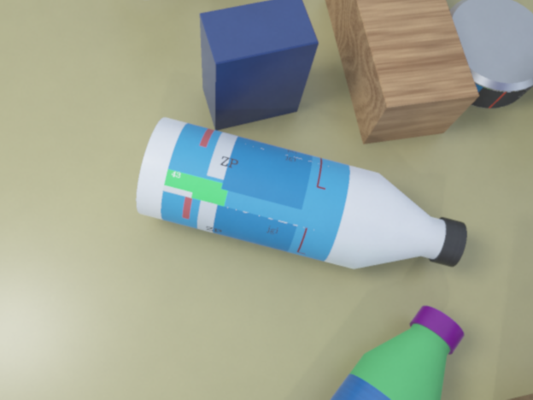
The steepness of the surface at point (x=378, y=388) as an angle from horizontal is 31 deg.
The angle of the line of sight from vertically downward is 19 deg.
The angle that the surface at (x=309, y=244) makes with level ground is 64 deg.
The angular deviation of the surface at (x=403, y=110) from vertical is 0 deg.
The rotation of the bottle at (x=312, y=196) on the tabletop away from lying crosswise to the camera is 14 deg.
